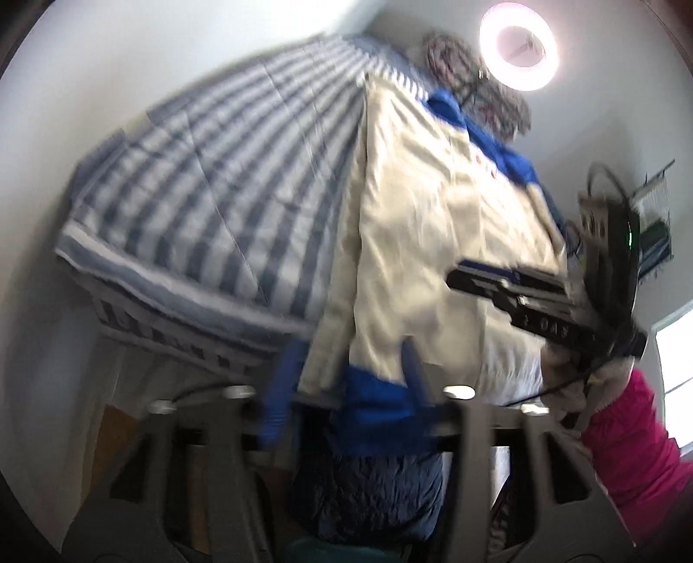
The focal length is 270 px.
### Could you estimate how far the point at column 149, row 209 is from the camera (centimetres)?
13.1 centimetres

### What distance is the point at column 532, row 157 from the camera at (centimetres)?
164.5 centimetres

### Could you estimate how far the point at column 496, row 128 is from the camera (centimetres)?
116.7 centimetres

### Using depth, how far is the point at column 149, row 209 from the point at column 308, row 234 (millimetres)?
116 millimetres

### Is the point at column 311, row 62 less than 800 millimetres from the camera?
yep

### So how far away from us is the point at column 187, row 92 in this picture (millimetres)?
183 millimetres

